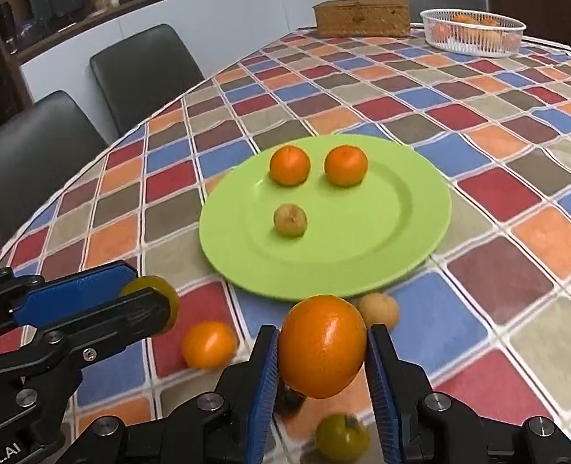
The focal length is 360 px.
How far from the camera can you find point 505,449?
0.183ft

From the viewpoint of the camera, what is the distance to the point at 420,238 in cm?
24.3

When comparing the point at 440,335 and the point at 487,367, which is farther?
the point at 440,335

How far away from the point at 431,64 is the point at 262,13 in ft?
4.356

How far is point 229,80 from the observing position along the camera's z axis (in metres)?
0.680

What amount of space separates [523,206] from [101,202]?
475mm

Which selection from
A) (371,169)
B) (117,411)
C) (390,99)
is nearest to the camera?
(117,411)

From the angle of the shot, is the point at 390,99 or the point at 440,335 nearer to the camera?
the point at 440,335

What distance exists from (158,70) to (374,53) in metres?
0.716

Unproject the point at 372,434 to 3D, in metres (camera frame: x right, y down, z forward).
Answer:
(0.045, 0.111, 0.167)

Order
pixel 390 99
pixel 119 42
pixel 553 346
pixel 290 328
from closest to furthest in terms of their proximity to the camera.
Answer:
pixel 290 328 < pixel 553 346 < pixel 390 99 < pixel 119 42

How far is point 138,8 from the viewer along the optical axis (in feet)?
3.215

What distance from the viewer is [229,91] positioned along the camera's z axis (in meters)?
0.622

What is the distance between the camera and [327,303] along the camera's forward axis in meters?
0.109

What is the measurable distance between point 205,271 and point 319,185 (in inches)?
5.22

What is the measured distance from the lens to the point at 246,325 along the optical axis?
23.8 centimetres

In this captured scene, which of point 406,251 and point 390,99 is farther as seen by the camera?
point 390,99

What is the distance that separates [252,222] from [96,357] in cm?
21.8

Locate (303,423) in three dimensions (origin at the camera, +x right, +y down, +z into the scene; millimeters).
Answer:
(8, 108, 180)

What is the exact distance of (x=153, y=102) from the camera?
102.6 centimetres

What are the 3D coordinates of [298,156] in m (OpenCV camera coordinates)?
(0.011, -0.070, 0.325)

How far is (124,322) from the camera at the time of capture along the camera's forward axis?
0.370 feet

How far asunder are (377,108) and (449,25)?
384 mm
